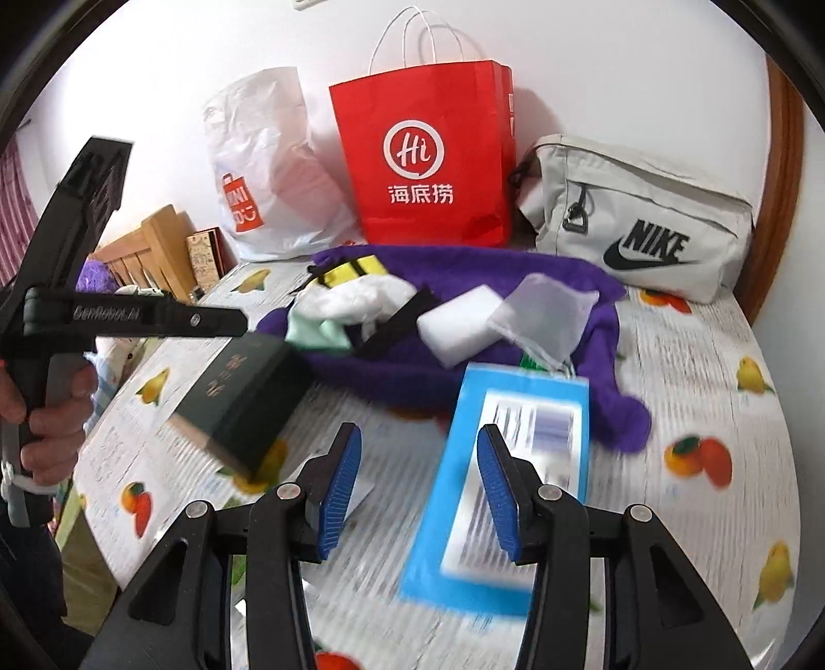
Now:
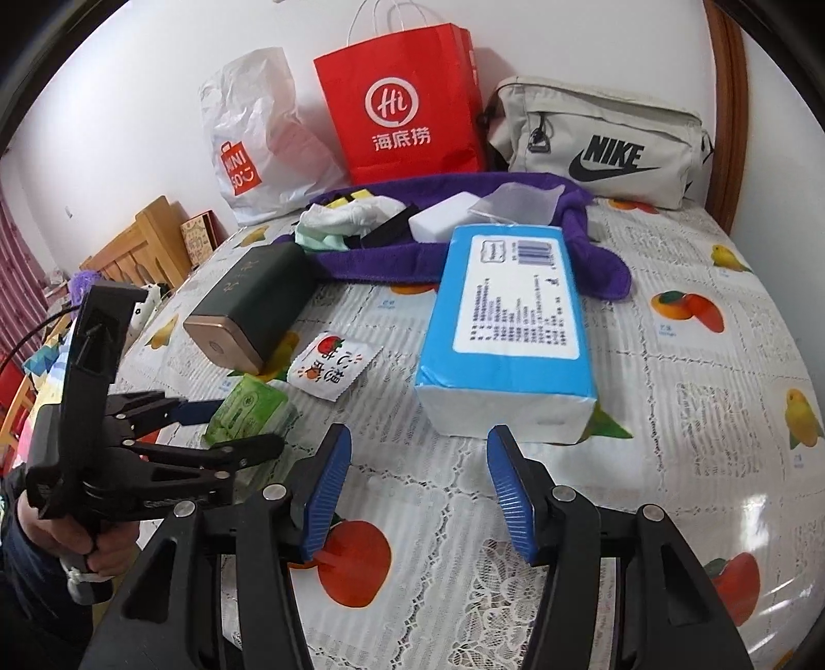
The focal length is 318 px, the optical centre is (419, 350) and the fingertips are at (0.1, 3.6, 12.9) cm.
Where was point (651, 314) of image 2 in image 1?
[661, 470]
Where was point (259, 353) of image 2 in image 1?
[245, 465]
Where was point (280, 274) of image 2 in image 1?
[268, 378]
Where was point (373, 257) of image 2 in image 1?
[372, 375]
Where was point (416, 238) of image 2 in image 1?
[424, 346]
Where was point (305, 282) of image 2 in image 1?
[297, 380]
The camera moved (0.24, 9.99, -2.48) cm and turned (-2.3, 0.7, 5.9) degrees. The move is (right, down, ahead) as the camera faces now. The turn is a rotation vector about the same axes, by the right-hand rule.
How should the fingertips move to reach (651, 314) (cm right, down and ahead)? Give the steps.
In image 1: (661, 470)
Lens distortion: too large to triangulate
Depth ≈ 21.9 cm
Right of the camera ≈ 20.0 cm
Down from the camera ≈ -3.2 cm
Offset = (right, down, depth) − fingertips = (20.0, -3.2, 21.9) − (0.1, 3.6, 12.9) = (19.9, -6.8, 9.0) cm
Would the fingertips close on that exact spot? no
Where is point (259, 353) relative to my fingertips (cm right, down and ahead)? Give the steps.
In image 1: (245, 465)
Lens distortion: too large to triangulate
Depth ≈ 25.0 cm
Right of the camera ≈ -13.8 cm
Down from the camera ≈ 0.3 cm
Offset = (right, down, depth) − fingertips = (-13.8, 0.3, 25.0) − (0.1, 3.6, 12.9) = (-13.9, -3.3, 12.1) cm
Would the fingertips close on that exact spot? no
